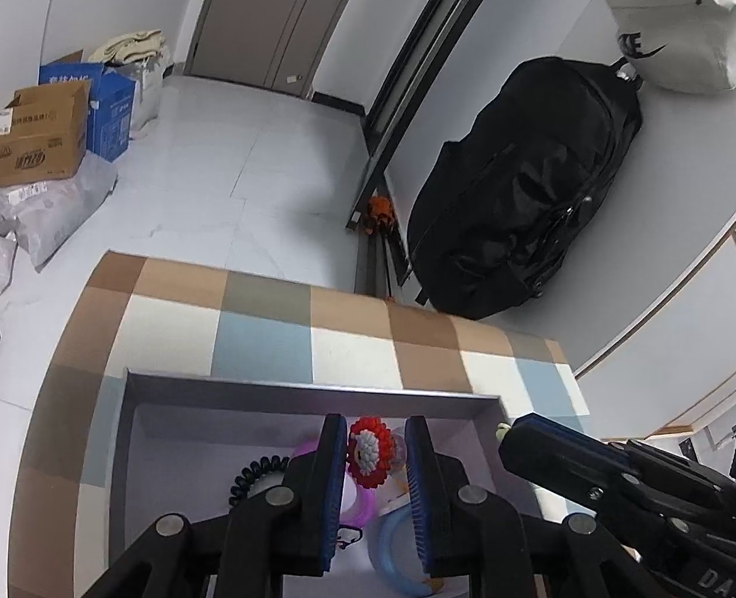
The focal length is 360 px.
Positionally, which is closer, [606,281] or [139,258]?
[139,258]

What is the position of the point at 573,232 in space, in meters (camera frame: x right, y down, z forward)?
(0.276, -0.098, 0.428)

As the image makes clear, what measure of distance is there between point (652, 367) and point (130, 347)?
0.697 metres

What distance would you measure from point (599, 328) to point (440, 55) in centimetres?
72.1

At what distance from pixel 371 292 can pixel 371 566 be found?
0.803 m

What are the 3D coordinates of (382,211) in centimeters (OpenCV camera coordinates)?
(4.5, -28.2, 114.0)

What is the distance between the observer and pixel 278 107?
1.787m

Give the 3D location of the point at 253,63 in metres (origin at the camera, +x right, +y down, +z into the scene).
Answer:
(-0.711, -1.498, 1.831)

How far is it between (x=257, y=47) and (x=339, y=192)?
4.558 ft

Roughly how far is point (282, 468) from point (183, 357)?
0.284 feet

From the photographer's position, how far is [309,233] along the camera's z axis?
1.055 metres

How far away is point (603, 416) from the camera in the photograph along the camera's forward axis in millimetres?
609

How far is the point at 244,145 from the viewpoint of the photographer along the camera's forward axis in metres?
1.306

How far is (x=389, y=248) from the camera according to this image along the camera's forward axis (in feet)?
3.589

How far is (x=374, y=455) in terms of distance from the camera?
106 mm

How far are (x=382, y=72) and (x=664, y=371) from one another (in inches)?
87.23

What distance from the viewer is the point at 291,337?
0.233 m

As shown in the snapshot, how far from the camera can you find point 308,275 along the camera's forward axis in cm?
92.7

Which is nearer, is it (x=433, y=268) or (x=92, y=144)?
(x=433, y=268)

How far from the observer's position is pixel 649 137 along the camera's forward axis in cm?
35.1

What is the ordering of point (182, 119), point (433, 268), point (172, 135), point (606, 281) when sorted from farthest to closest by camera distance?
point (182, 119), point (172, 135), point (433, 268), point (606, 281)

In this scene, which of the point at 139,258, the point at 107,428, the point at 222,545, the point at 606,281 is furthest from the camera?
the point at 606,281

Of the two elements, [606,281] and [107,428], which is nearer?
[107,428]
